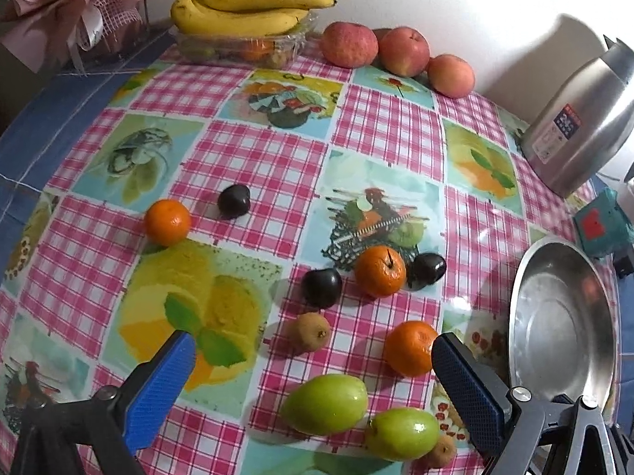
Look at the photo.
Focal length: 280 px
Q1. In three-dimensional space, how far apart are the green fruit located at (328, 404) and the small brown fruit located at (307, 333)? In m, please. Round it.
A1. 0.05 m.

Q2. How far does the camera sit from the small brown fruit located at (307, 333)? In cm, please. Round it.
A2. 17 cm.

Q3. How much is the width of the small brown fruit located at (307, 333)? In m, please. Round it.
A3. 0.03 m.

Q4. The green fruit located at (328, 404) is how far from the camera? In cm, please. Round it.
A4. 14 cm.

